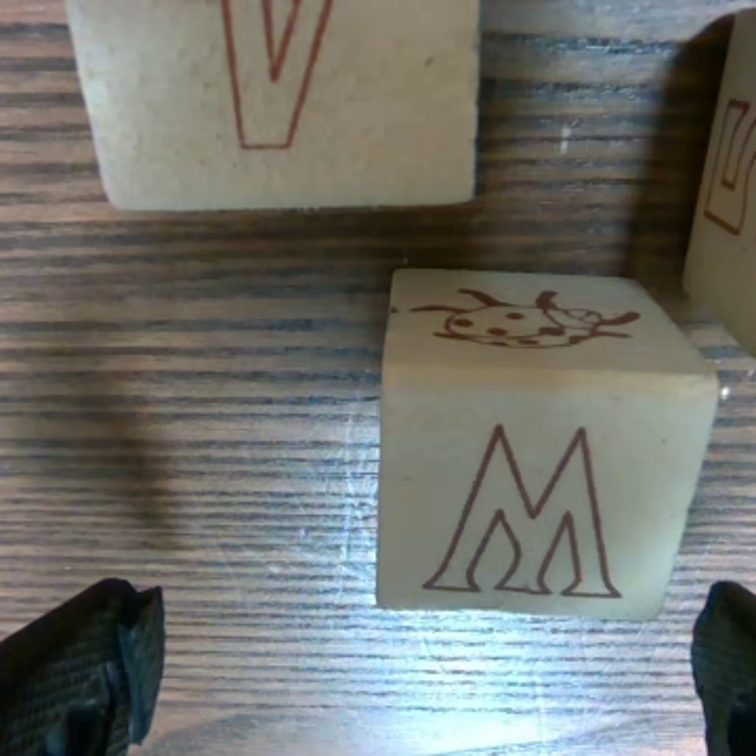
As a diptych made by cutting this image in two, which panel omits the ladybug, left or right? left
With the camera held level facing north, which way from centre lies the block near (553, 387), west or east? east
If the photo were rotated 360 degrees, which side would the ladybug end up on, left or right? right
